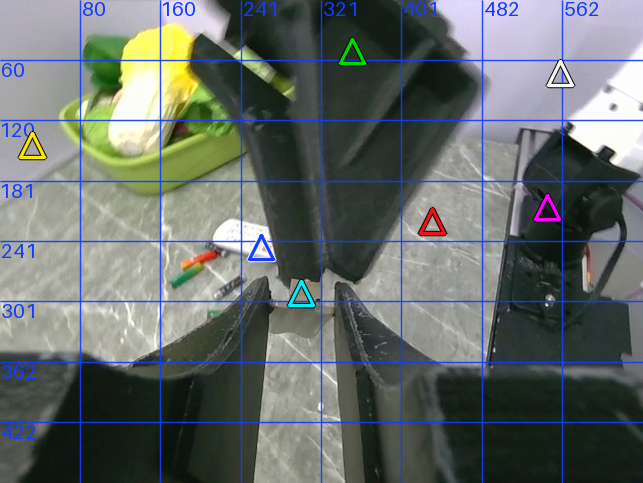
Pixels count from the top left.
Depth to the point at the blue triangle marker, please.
18.9 in
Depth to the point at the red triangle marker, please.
20.7 in
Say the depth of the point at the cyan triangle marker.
5.9 in
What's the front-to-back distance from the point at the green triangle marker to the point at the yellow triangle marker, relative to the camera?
20.1 in
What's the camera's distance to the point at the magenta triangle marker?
15.9 in
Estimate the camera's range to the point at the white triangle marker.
23.3 in
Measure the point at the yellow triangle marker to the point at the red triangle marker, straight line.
25.6 in
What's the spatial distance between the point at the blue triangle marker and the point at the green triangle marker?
14.3 in
